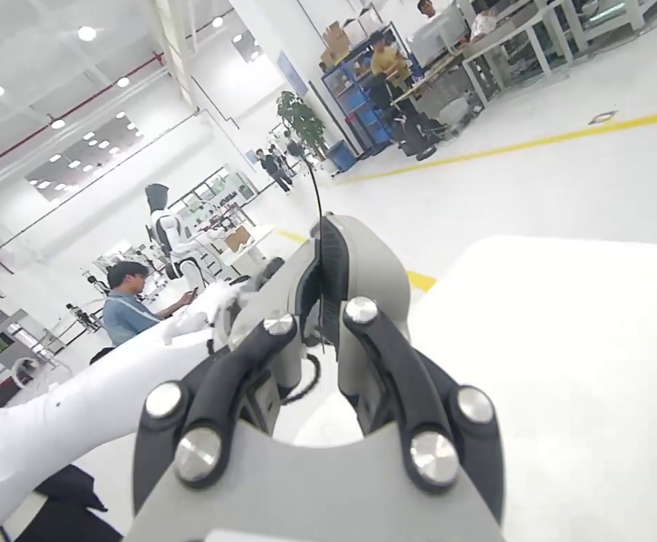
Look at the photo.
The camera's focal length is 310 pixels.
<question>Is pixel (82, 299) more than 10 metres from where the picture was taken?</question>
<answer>No.</answer>
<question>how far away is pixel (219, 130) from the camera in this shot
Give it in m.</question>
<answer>6.133 metres.</answer>
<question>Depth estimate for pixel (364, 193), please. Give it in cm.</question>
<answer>389.7 centimetres.</answer>
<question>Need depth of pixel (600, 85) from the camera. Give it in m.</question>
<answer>2.281 metres.</answer>
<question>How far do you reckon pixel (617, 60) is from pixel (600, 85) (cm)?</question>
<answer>41.2 centimetres.</answer>
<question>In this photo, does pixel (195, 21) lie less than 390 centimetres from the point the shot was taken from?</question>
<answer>No.</answer>
